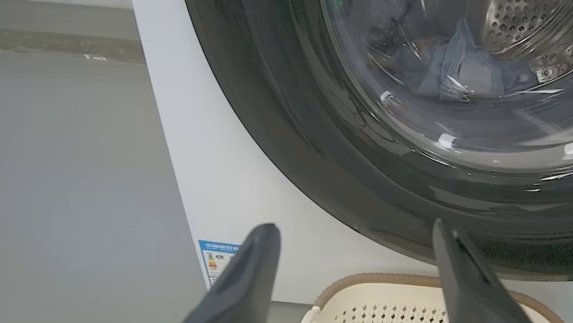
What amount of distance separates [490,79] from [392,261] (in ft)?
0.771

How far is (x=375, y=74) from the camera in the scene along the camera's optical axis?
0.344 meters

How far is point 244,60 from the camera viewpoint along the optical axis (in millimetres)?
311

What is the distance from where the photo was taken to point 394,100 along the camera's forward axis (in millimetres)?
353

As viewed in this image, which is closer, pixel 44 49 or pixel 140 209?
pixel 140 209

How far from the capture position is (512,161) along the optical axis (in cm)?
33.2

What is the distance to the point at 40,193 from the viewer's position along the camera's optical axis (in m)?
0.744

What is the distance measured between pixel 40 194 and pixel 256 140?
21.65 inches

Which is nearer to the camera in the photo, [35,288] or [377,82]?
[377,82]

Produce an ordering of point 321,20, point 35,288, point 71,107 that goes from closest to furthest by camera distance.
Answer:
point 321,20 → point 35,288 → point 71,107

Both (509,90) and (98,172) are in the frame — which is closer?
(509,90)

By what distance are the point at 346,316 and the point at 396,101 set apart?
0.261 meters

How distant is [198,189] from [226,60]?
176 mm

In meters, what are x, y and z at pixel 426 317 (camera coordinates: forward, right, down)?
(0.454, 0.167, 0.190)

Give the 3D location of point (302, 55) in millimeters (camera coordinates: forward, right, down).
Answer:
(314, 13, -83)

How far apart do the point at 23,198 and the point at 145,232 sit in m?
0.226

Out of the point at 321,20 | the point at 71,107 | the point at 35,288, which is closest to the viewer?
the point at 321,20

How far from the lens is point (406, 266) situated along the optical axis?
17.91 inches

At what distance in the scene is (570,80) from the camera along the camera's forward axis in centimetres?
32.5

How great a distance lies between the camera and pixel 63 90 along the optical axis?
957mm

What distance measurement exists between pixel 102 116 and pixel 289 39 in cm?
68.5

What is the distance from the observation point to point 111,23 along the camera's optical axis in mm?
1054

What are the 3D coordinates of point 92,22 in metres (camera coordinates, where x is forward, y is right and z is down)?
(1.060, -0.465, -0.339)
